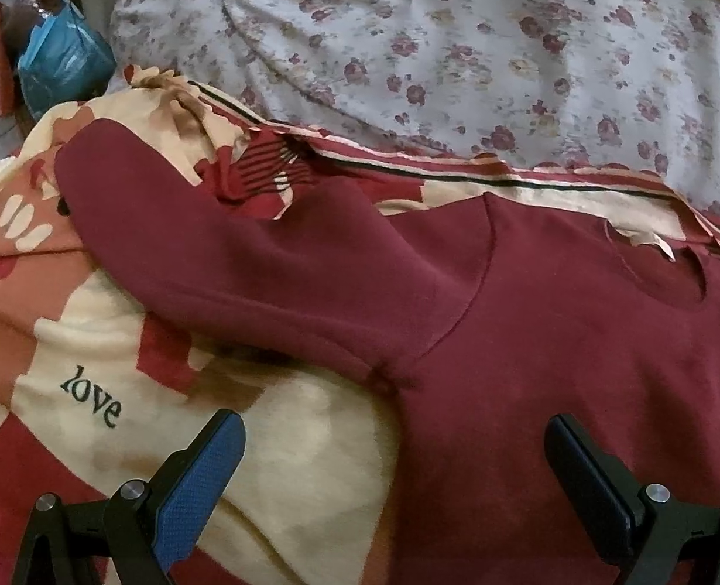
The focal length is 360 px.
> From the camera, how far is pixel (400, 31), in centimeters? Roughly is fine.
31 cm
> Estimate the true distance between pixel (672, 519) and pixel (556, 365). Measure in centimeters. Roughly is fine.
11 cm
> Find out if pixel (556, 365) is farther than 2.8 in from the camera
Yep
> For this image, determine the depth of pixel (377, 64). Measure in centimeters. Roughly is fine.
32 cm
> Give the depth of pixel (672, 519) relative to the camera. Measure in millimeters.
43 mm
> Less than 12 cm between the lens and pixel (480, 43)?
Nope
